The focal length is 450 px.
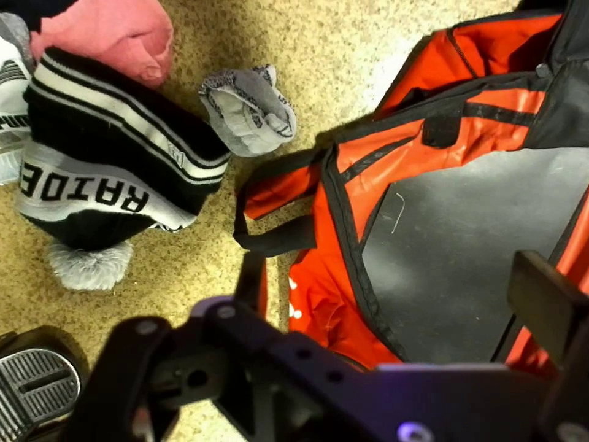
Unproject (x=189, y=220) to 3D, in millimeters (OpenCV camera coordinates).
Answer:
(-116, 0, 505)

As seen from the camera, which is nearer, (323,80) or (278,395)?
(278,395)

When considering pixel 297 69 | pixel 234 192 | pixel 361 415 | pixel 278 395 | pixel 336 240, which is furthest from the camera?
pixel 234 192

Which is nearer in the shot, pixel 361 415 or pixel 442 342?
pixel 361 415

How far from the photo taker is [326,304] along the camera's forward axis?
0.486m

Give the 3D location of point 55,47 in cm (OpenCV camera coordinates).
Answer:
(-21.5, -15.6, 41.2)

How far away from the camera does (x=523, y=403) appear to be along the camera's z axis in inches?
3.37

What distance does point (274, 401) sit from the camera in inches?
3.81

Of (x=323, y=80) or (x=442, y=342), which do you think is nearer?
(x=323, y=80)

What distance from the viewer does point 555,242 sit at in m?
0.504

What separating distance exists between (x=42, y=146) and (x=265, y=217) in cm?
23.3

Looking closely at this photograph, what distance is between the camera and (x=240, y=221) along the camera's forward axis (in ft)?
1.554

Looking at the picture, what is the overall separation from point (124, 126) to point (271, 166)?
156 millimetres

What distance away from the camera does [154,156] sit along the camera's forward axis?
1.590 feet

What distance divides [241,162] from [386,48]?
0.199 meters

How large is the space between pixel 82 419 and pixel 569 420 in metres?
0.082

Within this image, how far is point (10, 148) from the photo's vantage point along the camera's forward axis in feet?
1.610

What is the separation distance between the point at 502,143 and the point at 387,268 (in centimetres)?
19.4

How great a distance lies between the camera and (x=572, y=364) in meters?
0.088

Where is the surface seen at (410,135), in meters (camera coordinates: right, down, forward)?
(0.114, -0.084, 0.441)

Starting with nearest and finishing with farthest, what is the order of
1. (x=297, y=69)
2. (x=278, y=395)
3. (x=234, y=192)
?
(x=278, y=395) < (x=297, y=69) < (x=234, y=192)

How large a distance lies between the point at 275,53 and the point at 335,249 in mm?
219

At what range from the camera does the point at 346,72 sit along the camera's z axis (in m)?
0.484
